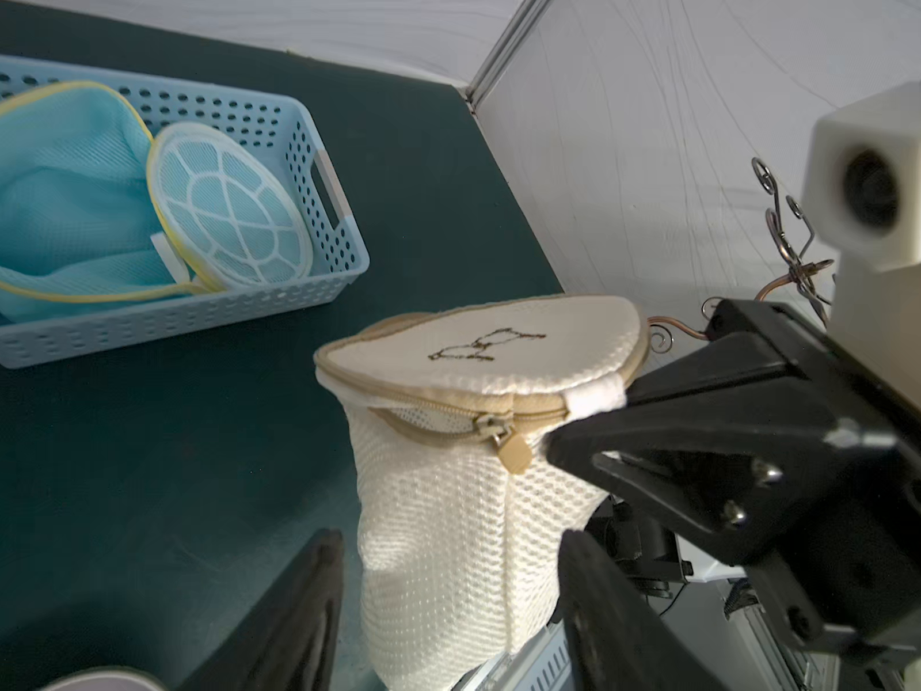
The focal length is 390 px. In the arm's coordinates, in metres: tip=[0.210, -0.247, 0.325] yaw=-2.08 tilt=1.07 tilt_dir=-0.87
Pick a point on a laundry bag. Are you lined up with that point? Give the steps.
Laundry bag: pixel (452, 387)
Going straight down, the gripper lands at: (249, 557)
Gap right in the picture ≈ 0.010 m
Gap up in the picture ≈ 0.047 m
Picture right, in the arm's axes = (cos(yaw), sin(yaw)) = (cos(-2.08), sin(-2.08)) = (-0.487, -0.873)
Picture up, in the arm's axes = (-sin(yaw), cos(yaw)) = (0.873, -0.487)
Move = gap right × picture right + gap up × picture up = 0.010 × (-0.487, -0.873) + 0.047 × (0.873, -0.487) = (0.036, -0.032) m
Target = tip + move = (0.210, -0.247) + (0.036, -0.032) = (0.246, -0.279) m
Length of the move = √(0.036² + (-0.032)²) = 0.048 m
Lined up (within 0.02 m)? 0.048 ≥ 0.02, so no
